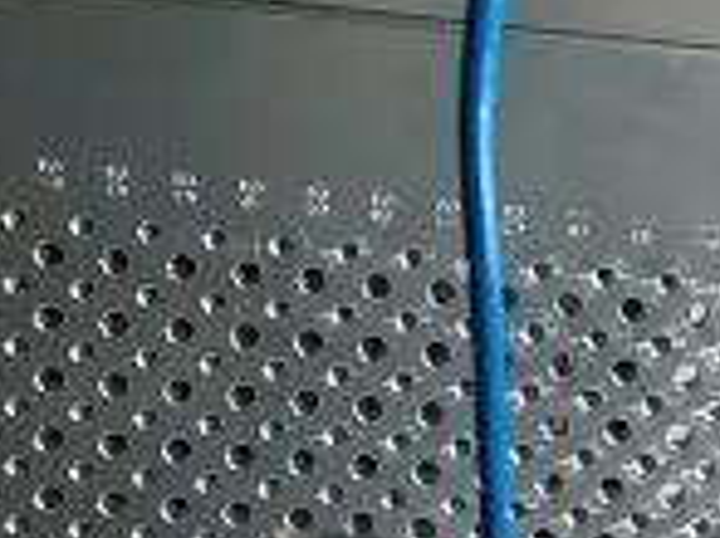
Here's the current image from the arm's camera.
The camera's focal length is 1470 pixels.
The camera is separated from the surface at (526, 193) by forty-five centimetres.
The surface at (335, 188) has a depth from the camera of forty-five centimetres.
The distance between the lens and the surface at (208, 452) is forty-eight centimetres.
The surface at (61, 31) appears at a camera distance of forty-five centimetres.
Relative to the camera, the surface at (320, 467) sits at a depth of forty-seven centimetres.
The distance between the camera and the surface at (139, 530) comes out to forty-nine centimetres.
